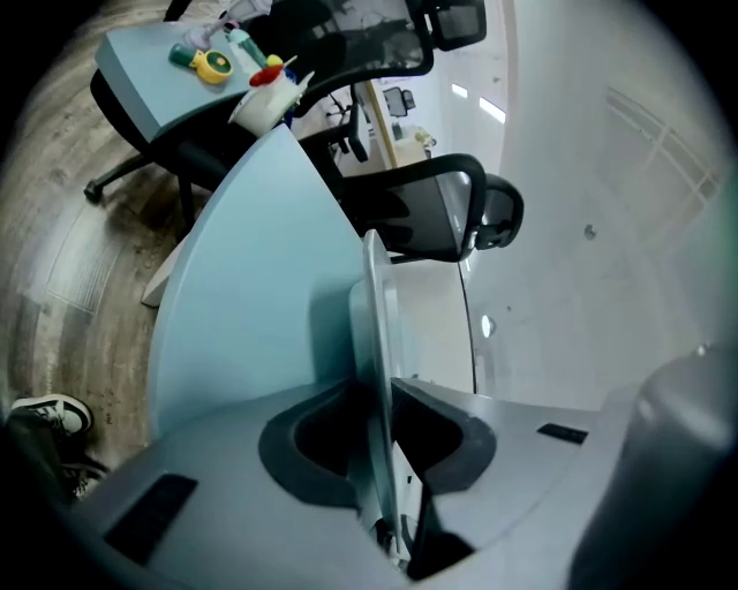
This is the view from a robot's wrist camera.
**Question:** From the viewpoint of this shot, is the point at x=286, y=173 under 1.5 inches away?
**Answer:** No

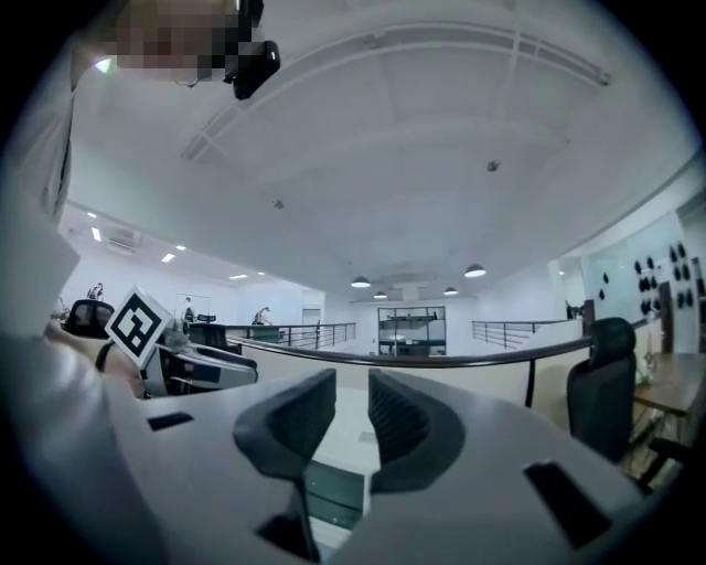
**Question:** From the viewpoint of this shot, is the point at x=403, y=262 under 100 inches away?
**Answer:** No

